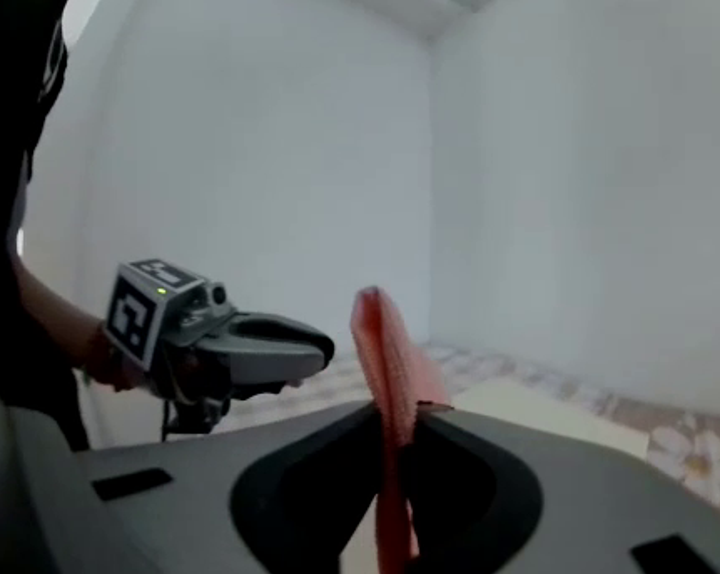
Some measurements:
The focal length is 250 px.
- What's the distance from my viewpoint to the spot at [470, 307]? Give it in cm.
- 69cm or so.
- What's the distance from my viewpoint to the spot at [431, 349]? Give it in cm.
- 68cm or so.
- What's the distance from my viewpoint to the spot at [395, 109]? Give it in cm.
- 70cm or so.
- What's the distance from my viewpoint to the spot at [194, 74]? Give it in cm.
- 45cm or so.
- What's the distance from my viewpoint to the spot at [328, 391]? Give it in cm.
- 48cm or so.
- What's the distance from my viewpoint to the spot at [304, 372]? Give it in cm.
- 18cm or so.
